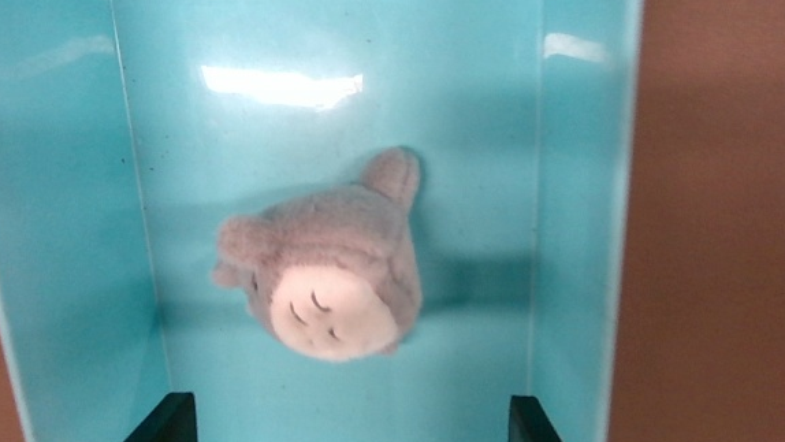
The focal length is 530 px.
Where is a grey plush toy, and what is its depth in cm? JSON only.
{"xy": [327, 274], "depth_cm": 21.3}
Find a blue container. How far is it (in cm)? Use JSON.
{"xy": [54, 163], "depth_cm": 23.5}
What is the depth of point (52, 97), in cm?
23.3
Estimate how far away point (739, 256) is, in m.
0.280
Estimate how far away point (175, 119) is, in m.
0.284
